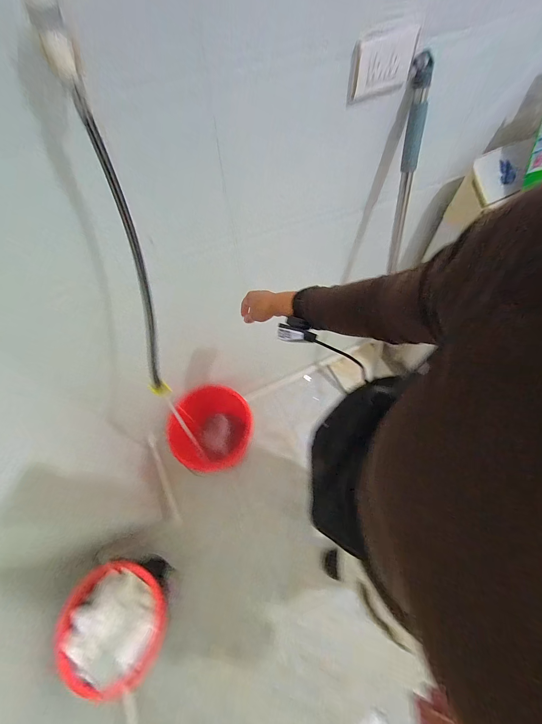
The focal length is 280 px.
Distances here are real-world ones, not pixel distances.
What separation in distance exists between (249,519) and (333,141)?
126.8cm

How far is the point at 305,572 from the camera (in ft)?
3.531

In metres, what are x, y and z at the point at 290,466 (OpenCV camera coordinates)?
(0.085, 0.446, 1.220)

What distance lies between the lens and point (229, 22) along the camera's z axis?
399 millimetres

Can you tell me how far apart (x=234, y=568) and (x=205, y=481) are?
0.331 m

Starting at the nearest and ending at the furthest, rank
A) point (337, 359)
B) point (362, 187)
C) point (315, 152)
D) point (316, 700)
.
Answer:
point (315, 152) < point (362, 187) < point (316, 700) < point (337, 359)

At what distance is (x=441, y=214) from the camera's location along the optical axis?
77.9 cm

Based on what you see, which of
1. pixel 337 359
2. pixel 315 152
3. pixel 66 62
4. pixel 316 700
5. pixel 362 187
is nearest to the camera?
pixel 66 62

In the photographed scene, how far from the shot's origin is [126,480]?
1.084 m

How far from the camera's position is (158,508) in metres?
1.111

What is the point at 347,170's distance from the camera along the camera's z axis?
688mm

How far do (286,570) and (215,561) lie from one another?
0.889 ft

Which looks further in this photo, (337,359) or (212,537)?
(337,359)

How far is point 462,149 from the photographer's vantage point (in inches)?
32.39

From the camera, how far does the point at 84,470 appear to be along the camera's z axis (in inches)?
38.80

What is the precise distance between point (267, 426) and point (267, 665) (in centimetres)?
78.5

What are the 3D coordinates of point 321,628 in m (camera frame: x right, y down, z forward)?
(0.177, 0.924, 0.990)

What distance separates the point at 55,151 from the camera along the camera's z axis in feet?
1.368

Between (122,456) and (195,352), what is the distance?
482 mm

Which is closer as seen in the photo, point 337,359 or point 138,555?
point 138,555

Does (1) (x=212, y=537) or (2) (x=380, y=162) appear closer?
(2) (x=380, y=162)

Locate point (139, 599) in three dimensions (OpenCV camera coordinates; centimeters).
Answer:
(-37.0, 66.7, 80.1)

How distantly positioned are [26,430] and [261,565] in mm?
930
